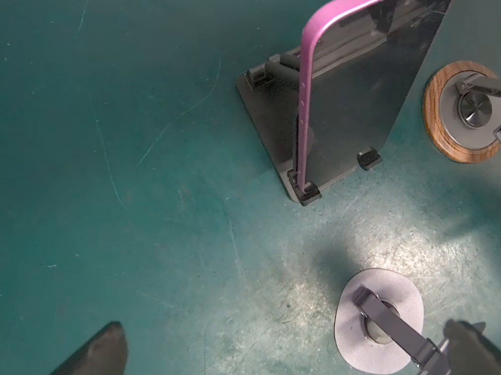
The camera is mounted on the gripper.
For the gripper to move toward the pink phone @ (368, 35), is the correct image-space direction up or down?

up

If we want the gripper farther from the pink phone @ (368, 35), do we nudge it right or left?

left

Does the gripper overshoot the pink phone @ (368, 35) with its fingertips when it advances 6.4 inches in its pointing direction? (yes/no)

yes

